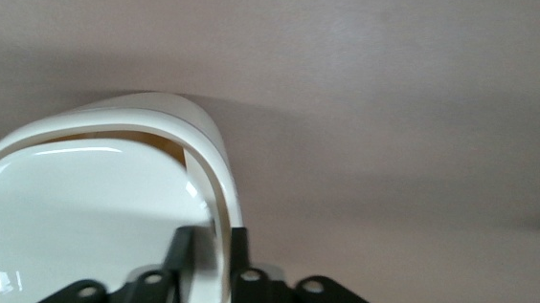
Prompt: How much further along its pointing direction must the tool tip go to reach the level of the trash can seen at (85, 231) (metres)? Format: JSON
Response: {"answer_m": 0.01}

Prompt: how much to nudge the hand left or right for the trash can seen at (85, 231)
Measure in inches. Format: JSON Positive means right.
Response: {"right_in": -2}

